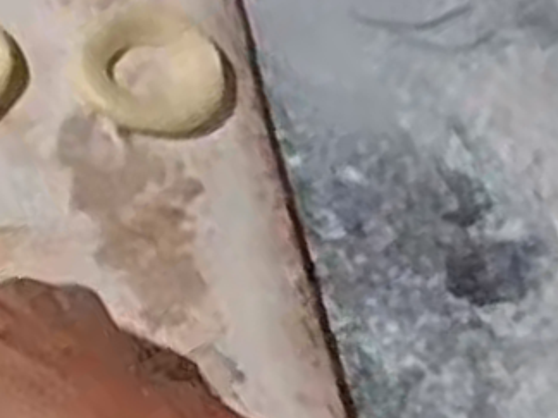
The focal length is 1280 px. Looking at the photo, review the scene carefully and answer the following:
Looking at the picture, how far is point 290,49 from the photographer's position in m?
0.585

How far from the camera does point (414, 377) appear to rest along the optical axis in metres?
0.522

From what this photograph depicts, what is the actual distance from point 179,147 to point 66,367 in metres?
0.167

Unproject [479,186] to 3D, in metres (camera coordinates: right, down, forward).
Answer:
(0.085, -0.009, 0.578)

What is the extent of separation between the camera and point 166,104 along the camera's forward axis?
1.781 ft

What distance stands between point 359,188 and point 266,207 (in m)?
0.048

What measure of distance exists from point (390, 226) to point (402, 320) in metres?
0.044

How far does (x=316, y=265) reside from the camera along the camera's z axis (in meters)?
0.537

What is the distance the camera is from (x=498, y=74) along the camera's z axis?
61.0cm

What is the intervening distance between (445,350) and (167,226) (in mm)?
122

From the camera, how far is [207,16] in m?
0.573

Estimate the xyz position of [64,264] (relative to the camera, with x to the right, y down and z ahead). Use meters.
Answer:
(-0.083, 0.021, 0.494)

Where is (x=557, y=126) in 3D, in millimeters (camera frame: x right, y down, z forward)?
(122, -36, 609)

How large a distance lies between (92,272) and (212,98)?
10.0cm

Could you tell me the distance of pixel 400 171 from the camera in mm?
572

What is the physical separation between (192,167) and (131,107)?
0.037 m

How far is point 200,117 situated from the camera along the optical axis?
1.791ft

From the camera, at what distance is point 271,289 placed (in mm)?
511
